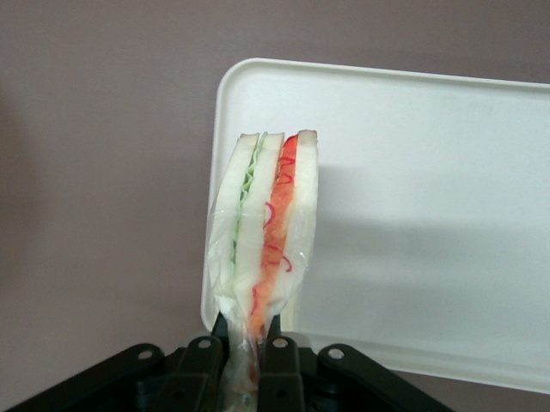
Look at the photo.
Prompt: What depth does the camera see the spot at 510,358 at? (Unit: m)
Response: 0.308 m

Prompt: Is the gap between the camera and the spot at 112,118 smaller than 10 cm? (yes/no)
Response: no

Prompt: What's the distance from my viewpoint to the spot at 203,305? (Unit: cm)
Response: 32.7 cm

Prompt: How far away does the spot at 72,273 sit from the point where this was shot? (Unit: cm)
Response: 34.2 cm

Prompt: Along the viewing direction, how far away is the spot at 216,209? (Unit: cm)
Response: 16.4 cm

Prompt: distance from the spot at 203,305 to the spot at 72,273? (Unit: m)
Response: 0.142 m

